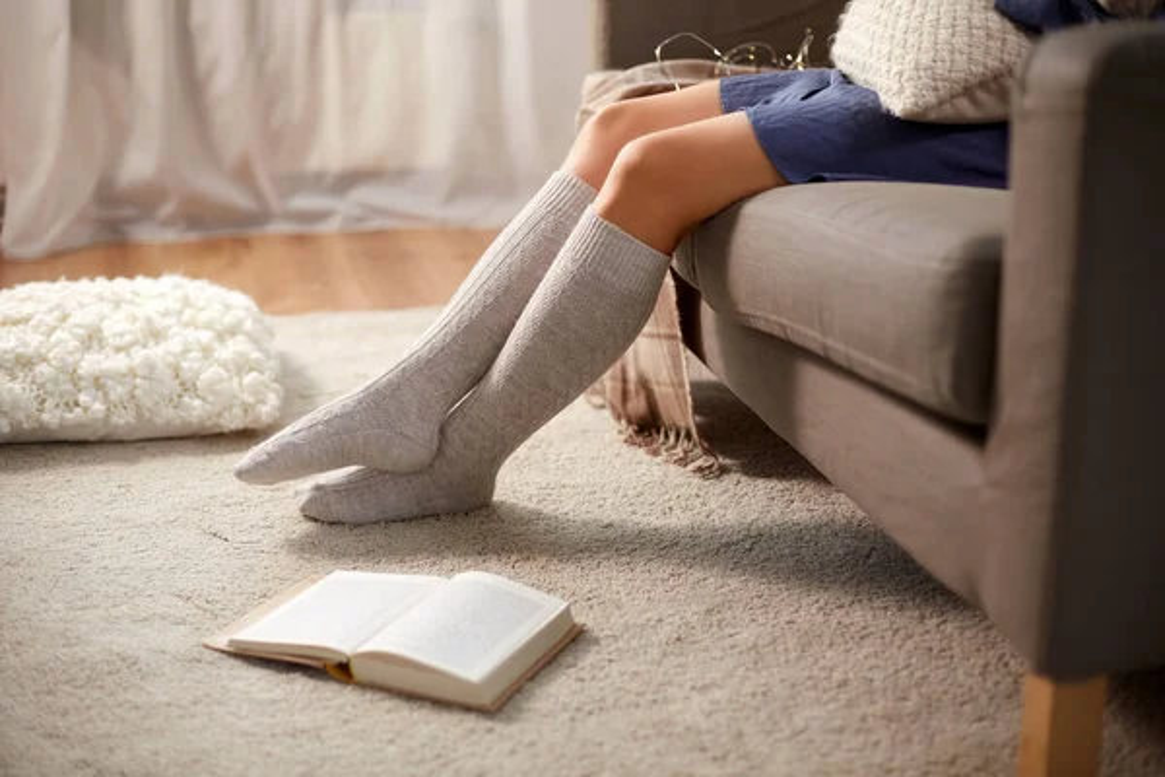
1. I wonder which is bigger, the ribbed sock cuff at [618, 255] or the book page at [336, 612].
The book page.
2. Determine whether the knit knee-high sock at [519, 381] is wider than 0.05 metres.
Yes.
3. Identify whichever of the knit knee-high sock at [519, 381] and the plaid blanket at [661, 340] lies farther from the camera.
The plaid blanket.
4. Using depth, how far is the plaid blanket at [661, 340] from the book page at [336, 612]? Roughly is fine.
0.8 metres.
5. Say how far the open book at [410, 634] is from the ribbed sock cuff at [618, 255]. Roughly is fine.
0.5 metres.
